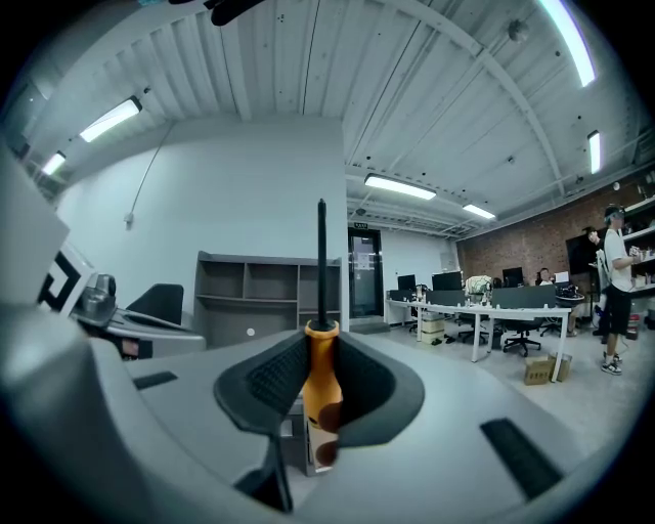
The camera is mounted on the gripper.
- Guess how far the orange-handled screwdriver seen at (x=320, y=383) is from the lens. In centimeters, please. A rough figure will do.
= 10
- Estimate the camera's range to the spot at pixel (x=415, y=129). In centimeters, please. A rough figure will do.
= 137
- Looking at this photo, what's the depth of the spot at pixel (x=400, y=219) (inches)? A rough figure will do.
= 157
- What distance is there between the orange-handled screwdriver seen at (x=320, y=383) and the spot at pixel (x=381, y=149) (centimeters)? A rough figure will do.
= 242
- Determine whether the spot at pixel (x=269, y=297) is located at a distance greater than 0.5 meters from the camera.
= yes
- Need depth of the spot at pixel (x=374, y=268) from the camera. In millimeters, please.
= 4075
